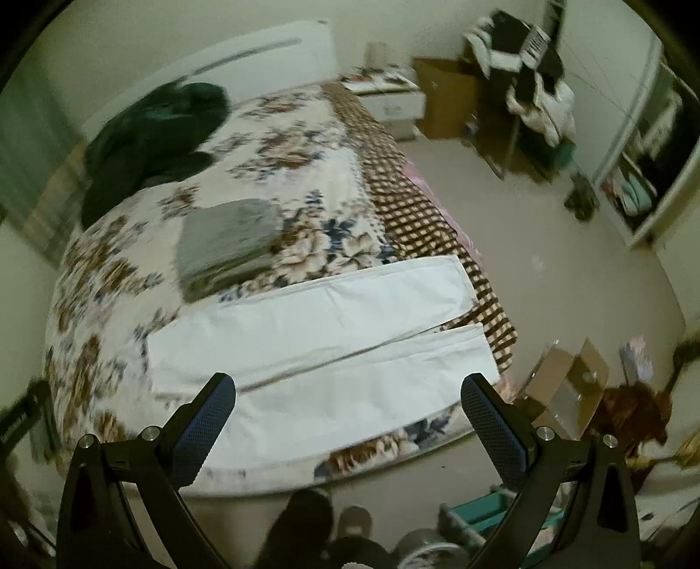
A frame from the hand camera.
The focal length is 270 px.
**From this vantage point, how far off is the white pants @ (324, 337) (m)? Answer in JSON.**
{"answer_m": 0.537}

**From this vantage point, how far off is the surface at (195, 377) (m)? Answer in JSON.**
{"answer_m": 0.507}

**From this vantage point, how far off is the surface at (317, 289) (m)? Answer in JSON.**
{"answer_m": 0.580}

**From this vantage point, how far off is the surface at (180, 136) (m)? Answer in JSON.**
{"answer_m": 0.799}

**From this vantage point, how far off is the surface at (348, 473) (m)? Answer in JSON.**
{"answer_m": 0.437}

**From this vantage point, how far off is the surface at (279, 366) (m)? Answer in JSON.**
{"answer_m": 0.516}

